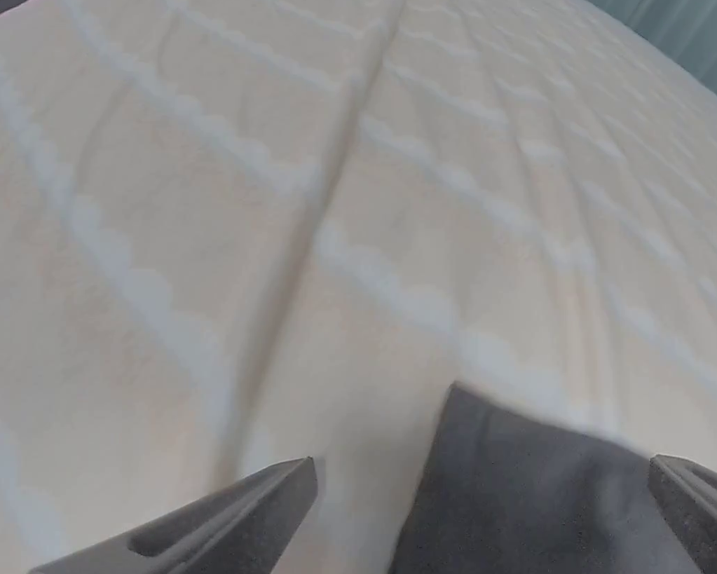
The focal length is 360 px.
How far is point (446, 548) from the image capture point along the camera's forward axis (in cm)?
9.5

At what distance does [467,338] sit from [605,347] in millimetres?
72

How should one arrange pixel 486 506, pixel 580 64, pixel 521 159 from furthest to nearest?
pixel 580 64 → pixel 521 159 → pixel 486 506

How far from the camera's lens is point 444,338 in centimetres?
13.7

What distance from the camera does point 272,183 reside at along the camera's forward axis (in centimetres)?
16.9

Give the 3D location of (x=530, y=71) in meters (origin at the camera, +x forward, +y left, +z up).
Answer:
(0.290, -0.152, 0.211)

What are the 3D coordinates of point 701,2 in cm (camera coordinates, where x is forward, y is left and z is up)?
(62.4, -100.8, 96.6)

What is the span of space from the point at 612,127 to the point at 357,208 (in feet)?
0.914

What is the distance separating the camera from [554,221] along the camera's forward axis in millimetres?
180

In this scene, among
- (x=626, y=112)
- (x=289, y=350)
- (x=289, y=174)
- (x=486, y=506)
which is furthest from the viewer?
(x=626, y=112)

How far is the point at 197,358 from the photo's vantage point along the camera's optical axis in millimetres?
123

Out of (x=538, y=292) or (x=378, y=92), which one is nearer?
(x=538, y=292)

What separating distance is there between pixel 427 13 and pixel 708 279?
36.5 cm

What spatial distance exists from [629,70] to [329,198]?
56.6 cm

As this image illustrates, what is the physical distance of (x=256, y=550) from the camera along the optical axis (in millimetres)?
72

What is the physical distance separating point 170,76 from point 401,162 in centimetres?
15.8

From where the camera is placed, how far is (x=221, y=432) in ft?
0.364

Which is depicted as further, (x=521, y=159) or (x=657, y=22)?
(x=657, y=22)

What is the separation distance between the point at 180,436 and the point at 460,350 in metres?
0.101

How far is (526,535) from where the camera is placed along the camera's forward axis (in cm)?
9.7

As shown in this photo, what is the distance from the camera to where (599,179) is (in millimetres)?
213

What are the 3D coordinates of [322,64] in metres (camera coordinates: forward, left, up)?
(0.234, 0.032, 0.150)

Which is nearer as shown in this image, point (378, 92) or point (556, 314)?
point (556, 314)
